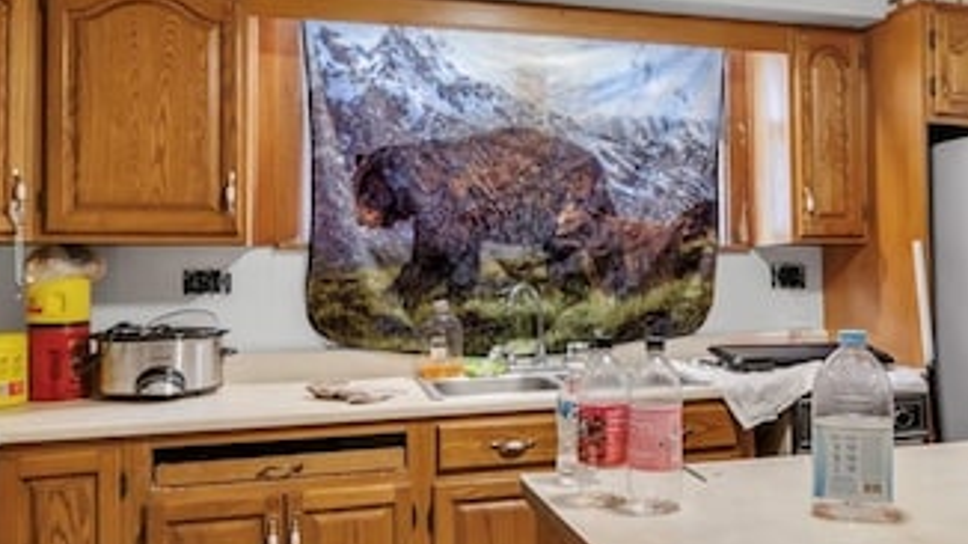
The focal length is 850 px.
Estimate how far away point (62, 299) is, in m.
2.43
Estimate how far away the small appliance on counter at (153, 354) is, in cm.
237.3
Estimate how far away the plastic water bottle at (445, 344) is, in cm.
299.7
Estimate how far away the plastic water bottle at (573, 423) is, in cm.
143.6
